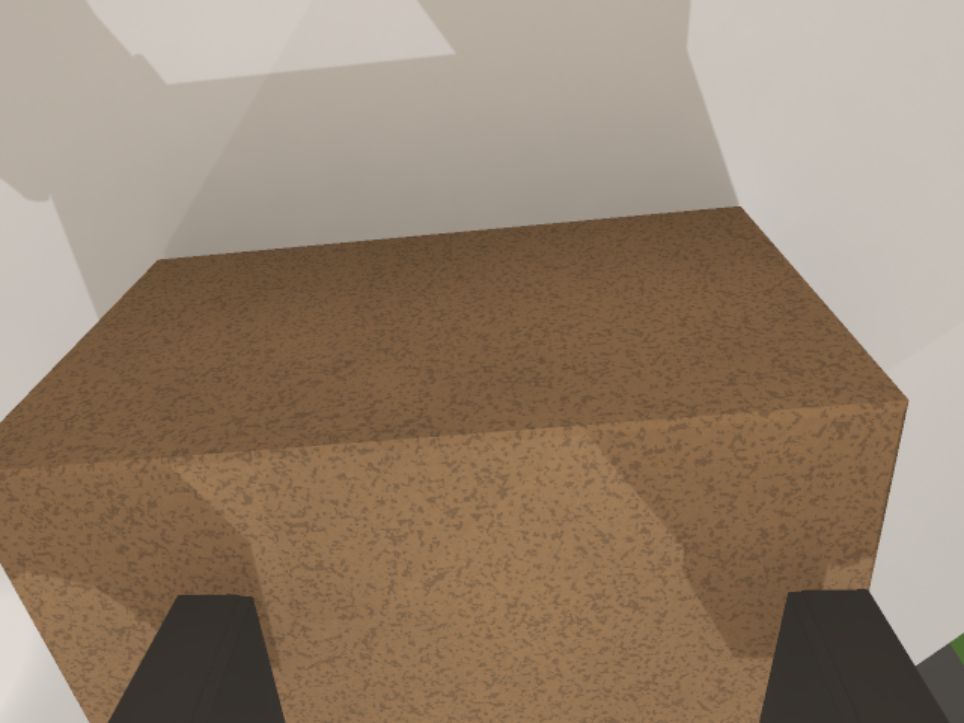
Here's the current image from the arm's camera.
**Question:** what's the in-plane offset to the box at (460, 470) from the tool tip's line
Options: left: 7 millimeters, then up: 25 millimeters | left: 7 millimeters, then down: 25 millimeters
**Answer:** left: 7 millimeters, then up: 25 millimeters

**Question:** how far the point at (113, 541) from gripper fingers
Options: 52 millimeters | 24 millimeters | 247 millimeters | 114 millimeters
**Answer:** 52 millimeters

**Question:** how far left or right do the fingers have to go to be in line with the point at (564, 297)
[millimeters]
**Answer:** right: 7 millimeters

**Question:** Q: lateral offset of the point at (38, 451) from the end effector's fingertips.
Options: left: 59 millimeters | right: 59 millimeters
**Answer:** left: 59 millimeters

